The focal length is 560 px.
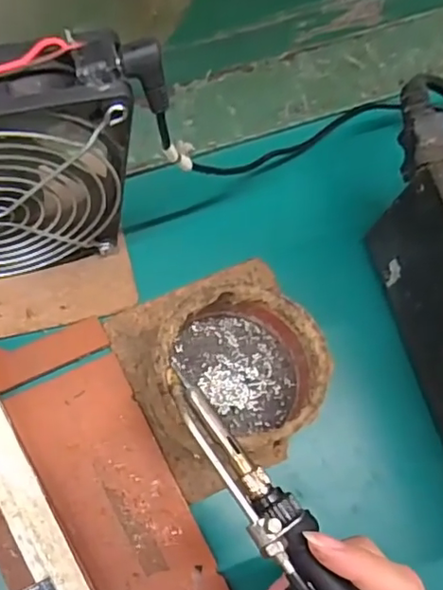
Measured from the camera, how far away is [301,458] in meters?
0.303

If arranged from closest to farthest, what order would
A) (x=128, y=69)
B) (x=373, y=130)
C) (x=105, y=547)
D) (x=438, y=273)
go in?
(x=128, y=69)
(x=105, y=547)
(x=438, y=273)
(x=373, y=130)

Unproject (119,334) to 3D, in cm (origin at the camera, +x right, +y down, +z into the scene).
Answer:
(-5.7, 2.4, 30.5)

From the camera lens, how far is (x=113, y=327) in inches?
12.03

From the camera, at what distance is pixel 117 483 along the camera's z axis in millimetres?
268

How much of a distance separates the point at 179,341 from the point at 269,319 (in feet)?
0.163

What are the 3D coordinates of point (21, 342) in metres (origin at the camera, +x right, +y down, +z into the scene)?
(-0.108, 0.026, 0.290)

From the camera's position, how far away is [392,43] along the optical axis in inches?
16.45

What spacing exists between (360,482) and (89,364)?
158mm

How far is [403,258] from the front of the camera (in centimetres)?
32.6

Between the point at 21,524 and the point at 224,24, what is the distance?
0.329 metres

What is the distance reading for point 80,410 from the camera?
0.279 m

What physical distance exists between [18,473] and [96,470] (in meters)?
0.048

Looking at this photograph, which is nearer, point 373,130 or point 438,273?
point 438,273

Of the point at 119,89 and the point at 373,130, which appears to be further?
the point at 373,130

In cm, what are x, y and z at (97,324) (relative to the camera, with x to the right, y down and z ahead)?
(-6.9, 1.8, 30.3)

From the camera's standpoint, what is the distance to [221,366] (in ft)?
1.011

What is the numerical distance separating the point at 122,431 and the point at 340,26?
296 millimetres

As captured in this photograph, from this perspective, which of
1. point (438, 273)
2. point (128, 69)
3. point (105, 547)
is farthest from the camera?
point (438, 273)

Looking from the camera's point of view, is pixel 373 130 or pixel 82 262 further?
pixel 373 130

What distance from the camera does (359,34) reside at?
1.375 feet

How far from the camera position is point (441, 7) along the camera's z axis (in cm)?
44.0

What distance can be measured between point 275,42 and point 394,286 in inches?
7.08
